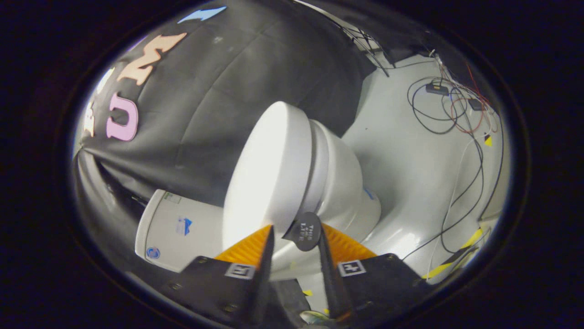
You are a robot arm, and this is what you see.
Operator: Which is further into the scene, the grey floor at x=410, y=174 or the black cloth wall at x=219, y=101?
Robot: The black cloth wall
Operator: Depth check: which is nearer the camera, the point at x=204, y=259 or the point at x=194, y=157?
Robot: The point at x=204, y=259
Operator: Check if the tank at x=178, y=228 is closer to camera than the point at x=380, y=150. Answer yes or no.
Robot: Yes
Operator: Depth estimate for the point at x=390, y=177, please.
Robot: About 48.7cm
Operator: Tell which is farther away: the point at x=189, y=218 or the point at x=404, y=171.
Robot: The point at x=404, y=171
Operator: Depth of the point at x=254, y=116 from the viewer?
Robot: About 60.0cm
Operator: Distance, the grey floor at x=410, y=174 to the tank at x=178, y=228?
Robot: About 79.2cm
